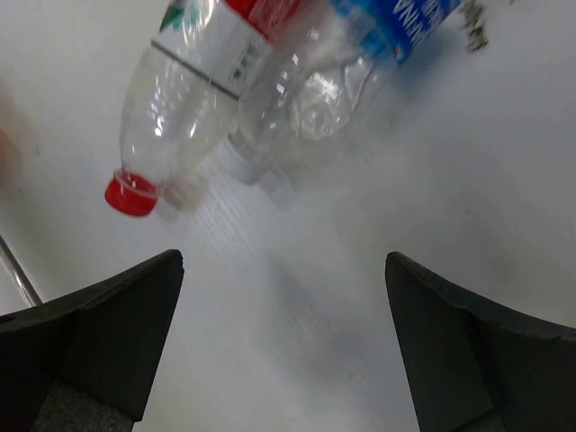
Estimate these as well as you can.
**Is the surface at (514, 128) further back in the scene than the surface at (93, 151)? Write 1 for yes and 0 for no.**
0

**Is the surface at (96, 73) further back in the scene than the surface at (151, 70)? Write 1 for yes and 0 for no.**
1

**The surface at (265, 193) is how far from the camera, in mm? Just the number.**
242

**The surface at (443, 229) is how far from the camera, in mm? Just the number.**
214

**Check: the surface at (359, 138) nearer than 510 millimeters to camera? Write 1 for yes and 0 for no.**
1

**Calculate the distance from the surface at (443, 229) to the surface at (359, 138). Answer in mm. Just the number.**
76

**How far is the surface at (93, 151) from the surface at (514, 128), in mm? Just the number.**
295

